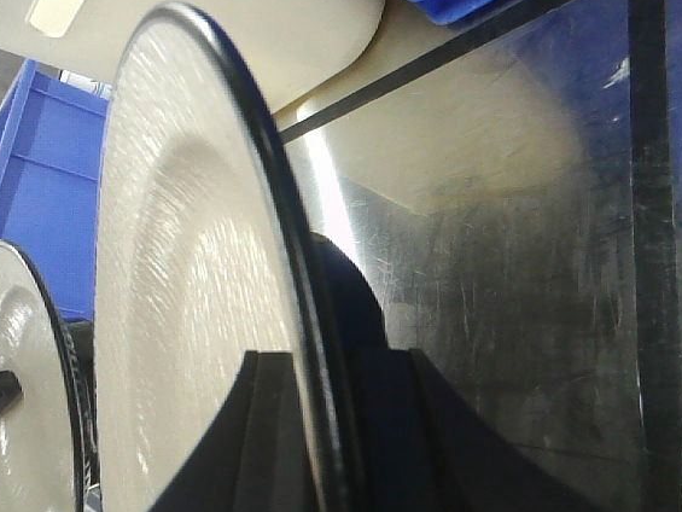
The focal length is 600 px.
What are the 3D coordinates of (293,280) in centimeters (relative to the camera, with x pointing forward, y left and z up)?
(9.1, 0.7, -0.4)

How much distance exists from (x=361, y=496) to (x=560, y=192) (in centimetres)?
23.1

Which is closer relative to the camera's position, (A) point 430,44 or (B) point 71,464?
(B) point 71,464

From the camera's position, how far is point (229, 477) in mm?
78

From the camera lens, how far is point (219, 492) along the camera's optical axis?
0.07m

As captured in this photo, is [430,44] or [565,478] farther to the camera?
[430,44]

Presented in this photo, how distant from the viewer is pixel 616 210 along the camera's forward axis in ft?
0.83

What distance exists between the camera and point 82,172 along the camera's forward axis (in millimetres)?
848

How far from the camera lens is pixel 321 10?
1.326 ft

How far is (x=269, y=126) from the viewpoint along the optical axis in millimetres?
98

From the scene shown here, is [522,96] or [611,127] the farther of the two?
[522,96]

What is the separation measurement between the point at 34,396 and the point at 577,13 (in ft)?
1.29

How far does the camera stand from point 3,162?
757 mm

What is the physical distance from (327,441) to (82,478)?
0.29 meters

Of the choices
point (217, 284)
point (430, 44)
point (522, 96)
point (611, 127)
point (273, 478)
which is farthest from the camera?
point (430, 44)

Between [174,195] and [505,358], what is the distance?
0.17m

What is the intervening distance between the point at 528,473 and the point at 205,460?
42 mm

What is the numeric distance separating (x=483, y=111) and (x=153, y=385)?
0.22 m

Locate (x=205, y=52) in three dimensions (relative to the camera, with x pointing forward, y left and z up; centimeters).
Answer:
(11.3, 2.6, 3.9)

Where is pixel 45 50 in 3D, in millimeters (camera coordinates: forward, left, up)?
(426, 215, 150)

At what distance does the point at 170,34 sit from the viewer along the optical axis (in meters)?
0.14

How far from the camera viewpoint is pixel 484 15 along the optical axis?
0.35 meters

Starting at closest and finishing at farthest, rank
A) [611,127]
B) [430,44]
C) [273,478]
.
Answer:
1. [273,478]
2. [611,127]
3. [430,44]
